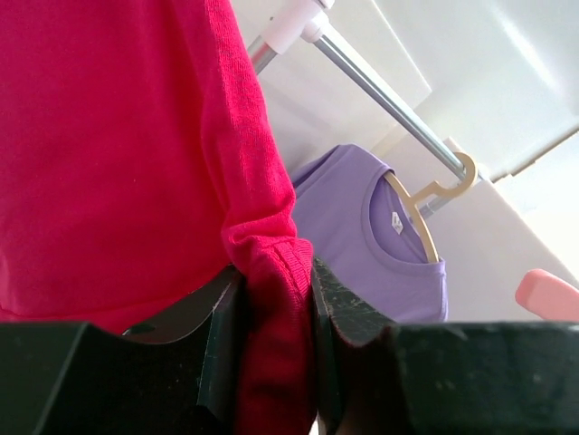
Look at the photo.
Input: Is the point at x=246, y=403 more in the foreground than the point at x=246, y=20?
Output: yes
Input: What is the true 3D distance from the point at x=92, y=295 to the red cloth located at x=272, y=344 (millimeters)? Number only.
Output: 93
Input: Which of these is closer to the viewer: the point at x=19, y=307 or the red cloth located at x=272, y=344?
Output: red cloth located at x=272, y=344
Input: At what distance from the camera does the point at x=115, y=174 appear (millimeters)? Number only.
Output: 149
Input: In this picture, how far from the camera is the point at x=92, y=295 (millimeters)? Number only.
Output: 151
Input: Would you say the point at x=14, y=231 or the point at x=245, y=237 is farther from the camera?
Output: point at x=14, y=231
